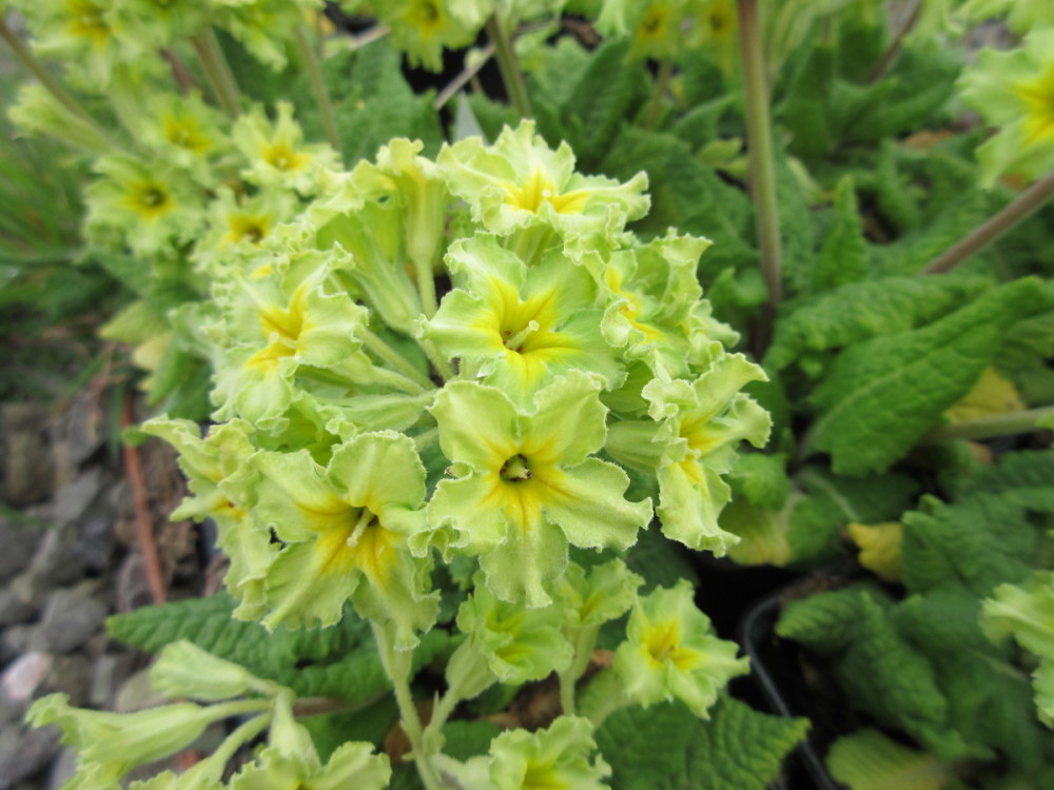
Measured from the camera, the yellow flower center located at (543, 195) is 14.1 centimeters away.
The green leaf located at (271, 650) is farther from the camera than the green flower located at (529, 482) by 4.1 centimeters.
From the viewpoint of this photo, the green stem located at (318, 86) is 21.8 centimeters away.
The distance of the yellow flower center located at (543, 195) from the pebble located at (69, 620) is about 19.5 centimeters.
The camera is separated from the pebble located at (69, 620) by 26.3 centimeters.
